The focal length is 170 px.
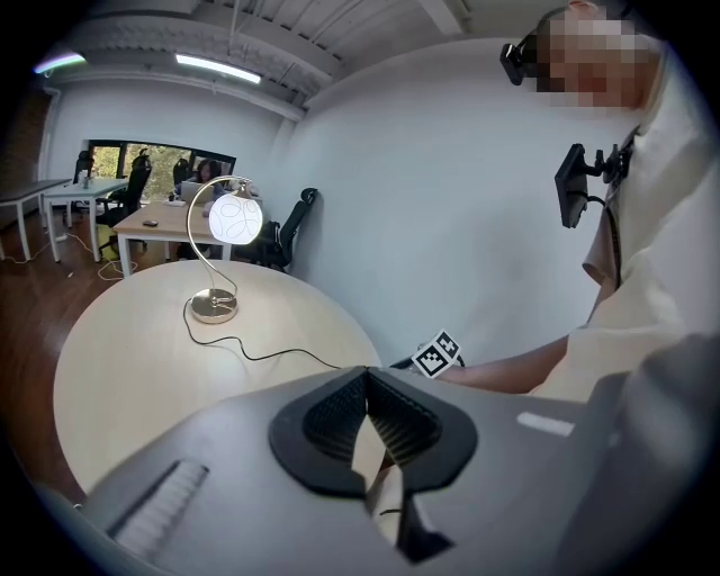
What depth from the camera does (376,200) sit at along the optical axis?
3.406 feet

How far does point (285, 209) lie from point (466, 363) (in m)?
2.529

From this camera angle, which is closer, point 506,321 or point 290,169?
point 506,321

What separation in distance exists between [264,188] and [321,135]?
5.818 feet

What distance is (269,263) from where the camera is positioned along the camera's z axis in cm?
151.7

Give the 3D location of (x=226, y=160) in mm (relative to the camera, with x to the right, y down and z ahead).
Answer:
(-2505, -2353, 2201)

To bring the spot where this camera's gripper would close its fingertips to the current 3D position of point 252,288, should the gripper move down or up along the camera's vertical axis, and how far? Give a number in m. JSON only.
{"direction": "up", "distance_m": 0.048}

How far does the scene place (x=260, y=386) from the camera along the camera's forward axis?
332 millimetres

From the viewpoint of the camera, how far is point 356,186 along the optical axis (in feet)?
3.828

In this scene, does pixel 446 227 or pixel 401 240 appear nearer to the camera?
pixel 446 227

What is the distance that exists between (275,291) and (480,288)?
0.871 m

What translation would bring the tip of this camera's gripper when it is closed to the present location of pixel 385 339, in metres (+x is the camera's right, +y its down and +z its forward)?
(0.130, 0.259, 0.880)

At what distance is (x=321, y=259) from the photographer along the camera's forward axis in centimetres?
145.9

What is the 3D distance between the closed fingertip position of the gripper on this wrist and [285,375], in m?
0.387

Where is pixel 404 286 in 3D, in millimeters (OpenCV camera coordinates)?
(229, -5, 906)

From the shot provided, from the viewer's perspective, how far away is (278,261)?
61.03 inches

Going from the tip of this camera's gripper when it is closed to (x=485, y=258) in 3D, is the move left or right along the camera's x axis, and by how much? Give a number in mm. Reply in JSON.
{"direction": "right", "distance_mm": 517}

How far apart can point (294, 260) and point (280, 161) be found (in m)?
2.164

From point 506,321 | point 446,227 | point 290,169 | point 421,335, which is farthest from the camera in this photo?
point 290,169

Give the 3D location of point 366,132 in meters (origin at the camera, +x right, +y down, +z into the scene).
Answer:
(0.032, -1.256, 1.093)

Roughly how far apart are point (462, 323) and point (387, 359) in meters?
0.493

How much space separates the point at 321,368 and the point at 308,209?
163.8 cm

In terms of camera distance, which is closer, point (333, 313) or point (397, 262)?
point (333, 313)

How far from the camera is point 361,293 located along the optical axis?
112.2 cm

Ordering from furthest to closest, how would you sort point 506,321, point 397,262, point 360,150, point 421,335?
point 360,150, point 397,262, point 421,335, point 506,321

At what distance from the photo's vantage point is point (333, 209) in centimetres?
135.0

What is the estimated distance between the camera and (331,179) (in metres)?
1.383
